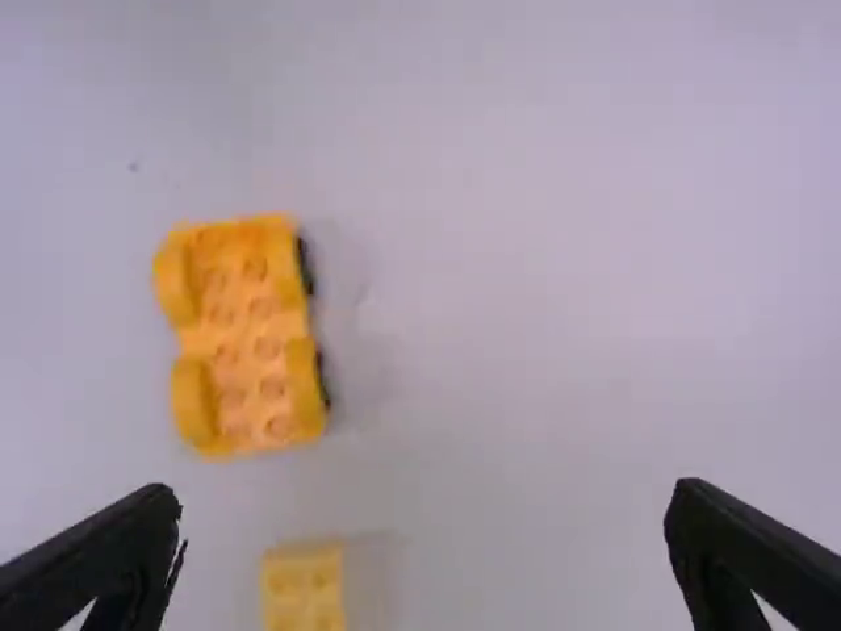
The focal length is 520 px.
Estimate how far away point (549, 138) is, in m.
0.247
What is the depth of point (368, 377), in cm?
22.5
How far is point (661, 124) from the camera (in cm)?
25.3
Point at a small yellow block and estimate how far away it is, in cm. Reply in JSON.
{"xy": [302, 577], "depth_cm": 19.2}
